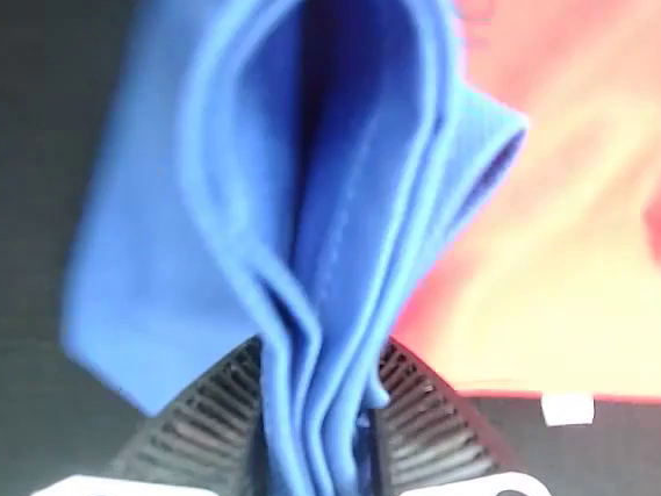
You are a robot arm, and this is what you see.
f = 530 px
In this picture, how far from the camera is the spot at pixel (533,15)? roughly 15.4 centimetres
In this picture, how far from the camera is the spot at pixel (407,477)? roughly 8.1 centimetres
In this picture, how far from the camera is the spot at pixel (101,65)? roughly 21.5 centimetres
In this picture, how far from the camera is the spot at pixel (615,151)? roughly 15.4 centimetres
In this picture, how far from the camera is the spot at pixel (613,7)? roughly 15.0 centimetres
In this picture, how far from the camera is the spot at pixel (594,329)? roughly 16.2 centimetres
